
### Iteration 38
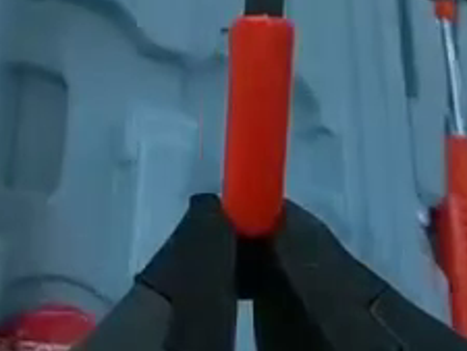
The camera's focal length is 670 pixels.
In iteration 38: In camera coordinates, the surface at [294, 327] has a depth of 0.077 m.
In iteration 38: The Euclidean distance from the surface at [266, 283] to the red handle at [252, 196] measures 0.013 m.

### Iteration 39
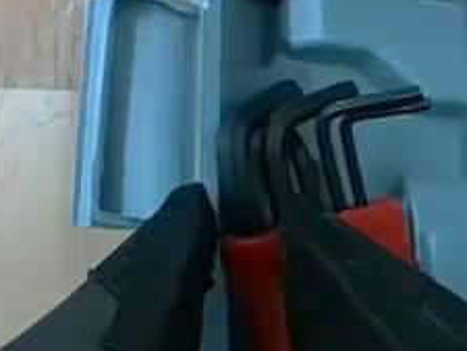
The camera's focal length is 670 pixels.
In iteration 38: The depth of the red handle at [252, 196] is 0.094 m.
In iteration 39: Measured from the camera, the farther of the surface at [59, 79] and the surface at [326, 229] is the surface at [59, 79].
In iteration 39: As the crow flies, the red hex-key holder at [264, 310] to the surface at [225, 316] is 0.006 m.
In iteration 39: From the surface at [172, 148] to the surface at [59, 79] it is 0.029 m.
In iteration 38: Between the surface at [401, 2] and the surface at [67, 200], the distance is 0.165 m.
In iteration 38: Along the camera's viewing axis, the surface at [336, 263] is 0.082 m out.
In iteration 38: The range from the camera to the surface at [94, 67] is 0.179 m.
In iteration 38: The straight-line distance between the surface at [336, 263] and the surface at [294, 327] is 0.010 m.
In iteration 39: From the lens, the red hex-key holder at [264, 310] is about 0.108 m away.
